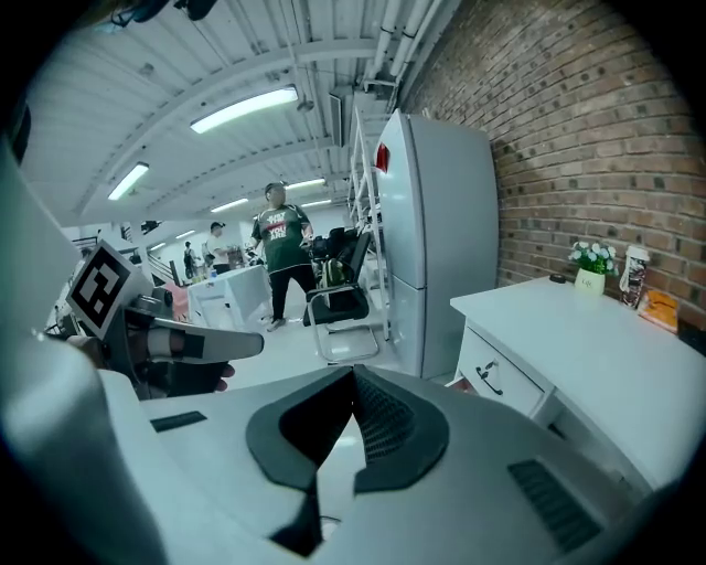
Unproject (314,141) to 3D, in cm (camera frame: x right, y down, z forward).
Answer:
(-67.3, -249.2, 235.6)

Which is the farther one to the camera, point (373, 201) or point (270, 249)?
point (270, 249)

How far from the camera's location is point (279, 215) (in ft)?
5.27

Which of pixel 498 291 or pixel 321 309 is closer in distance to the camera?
pixel 498 291

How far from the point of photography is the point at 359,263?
3.596 ft

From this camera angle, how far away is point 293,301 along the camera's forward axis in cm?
268.5

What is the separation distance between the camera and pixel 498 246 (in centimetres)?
73.9

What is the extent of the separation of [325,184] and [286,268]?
2893 mm

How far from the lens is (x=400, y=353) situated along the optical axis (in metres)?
1.14

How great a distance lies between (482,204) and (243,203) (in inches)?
195.04

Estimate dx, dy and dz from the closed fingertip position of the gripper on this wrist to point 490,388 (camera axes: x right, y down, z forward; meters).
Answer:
(0.389, 0.239, 0.234)

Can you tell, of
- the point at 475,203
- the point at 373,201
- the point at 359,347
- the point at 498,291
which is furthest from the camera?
the point at 359,347

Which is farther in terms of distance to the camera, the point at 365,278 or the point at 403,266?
the point at 365,278

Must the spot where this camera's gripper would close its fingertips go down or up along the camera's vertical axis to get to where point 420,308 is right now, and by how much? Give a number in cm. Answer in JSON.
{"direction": "down", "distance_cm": 6.5}

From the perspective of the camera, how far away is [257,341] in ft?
0.49

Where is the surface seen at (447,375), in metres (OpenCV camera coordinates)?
(0.624, 0.609, 0.943)

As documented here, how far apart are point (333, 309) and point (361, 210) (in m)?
1.41

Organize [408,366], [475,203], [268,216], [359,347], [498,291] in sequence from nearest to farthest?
[498,291]
[475,203]
[408,366]
[359,347]
[268,216]

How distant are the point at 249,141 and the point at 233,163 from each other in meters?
0.67

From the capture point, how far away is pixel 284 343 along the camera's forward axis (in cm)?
162.0

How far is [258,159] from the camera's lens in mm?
2374

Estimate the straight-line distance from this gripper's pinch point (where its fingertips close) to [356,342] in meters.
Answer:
1.46

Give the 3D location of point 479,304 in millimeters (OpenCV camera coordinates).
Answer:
(366, 58, 417)

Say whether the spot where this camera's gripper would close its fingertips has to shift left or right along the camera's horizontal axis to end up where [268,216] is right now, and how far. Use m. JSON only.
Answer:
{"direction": "left", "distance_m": 0.903}

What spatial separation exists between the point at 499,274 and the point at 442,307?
0.46 m

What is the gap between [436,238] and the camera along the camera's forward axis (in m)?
0.69

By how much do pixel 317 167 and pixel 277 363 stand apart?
402.8 centimetres
